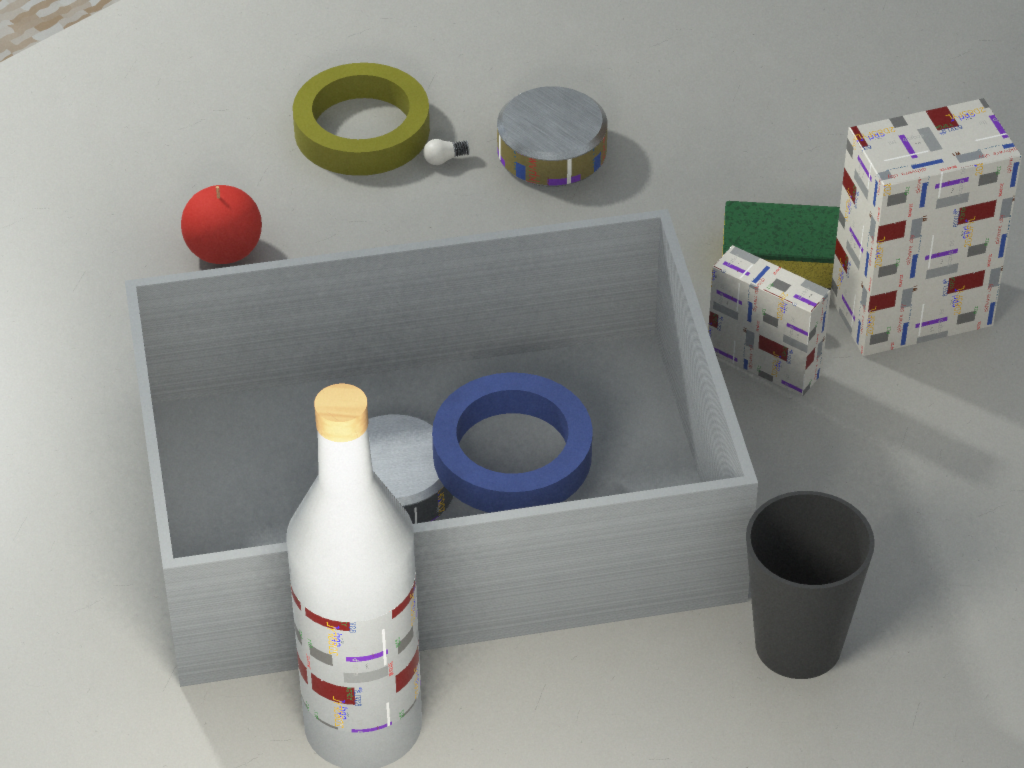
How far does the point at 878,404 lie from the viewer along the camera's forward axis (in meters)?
2.02

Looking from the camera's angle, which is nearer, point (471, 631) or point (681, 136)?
point (471, 631)

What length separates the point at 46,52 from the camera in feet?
7.51

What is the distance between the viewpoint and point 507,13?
2322 mm

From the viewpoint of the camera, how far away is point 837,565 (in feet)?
6.05

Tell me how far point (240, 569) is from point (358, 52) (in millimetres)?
642

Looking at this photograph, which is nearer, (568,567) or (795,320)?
(568,567)

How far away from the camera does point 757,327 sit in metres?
2.01

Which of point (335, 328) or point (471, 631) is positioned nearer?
point (471, 631)

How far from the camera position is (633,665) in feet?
6.10

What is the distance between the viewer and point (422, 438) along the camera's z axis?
1947 mm

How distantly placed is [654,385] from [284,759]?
40.8cm

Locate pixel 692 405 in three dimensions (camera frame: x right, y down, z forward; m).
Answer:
(0.124, 0.015, 1.956)

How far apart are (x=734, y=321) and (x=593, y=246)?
0.12 meters

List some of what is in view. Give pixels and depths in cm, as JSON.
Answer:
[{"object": "bottle", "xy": [354, 598], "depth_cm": 167.8}, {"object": "sponge", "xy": [785, 236], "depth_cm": 209.2}]

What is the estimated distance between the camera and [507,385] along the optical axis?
1.95 metres

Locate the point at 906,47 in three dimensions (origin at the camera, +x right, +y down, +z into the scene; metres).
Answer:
(0.318, -0.272, 2.290)

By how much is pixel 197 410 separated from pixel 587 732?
0.39 m
